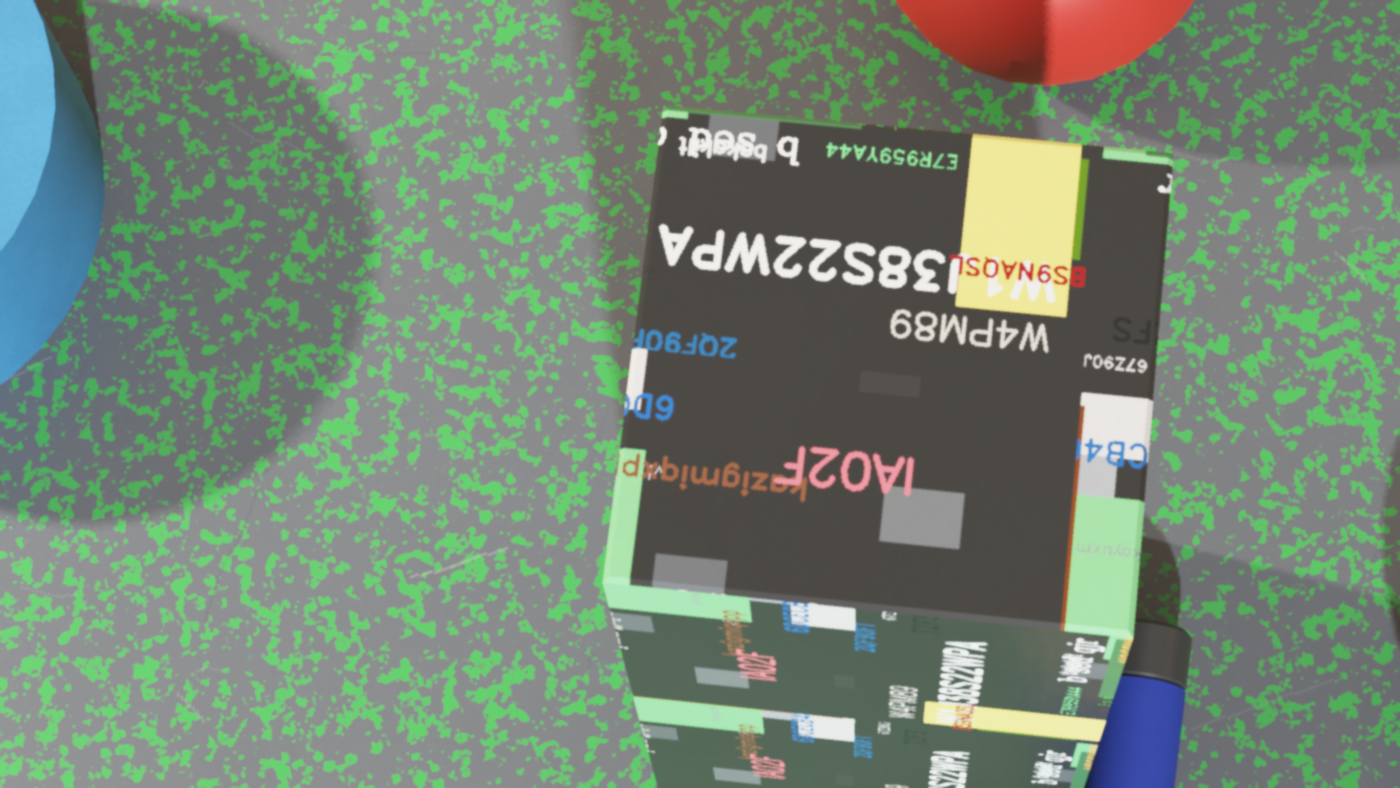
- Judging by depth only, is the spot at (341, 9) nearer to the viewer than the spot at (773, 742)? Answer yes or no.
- No.
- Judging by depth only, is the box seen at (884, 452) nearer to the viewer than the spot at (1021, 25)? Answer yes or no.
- Yes.
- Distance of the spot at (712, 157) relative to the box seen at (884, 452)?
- Approx. 4.9 cm.
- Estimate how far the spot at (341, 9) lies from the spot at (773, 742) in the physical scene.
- Approx. 22.1 cm.
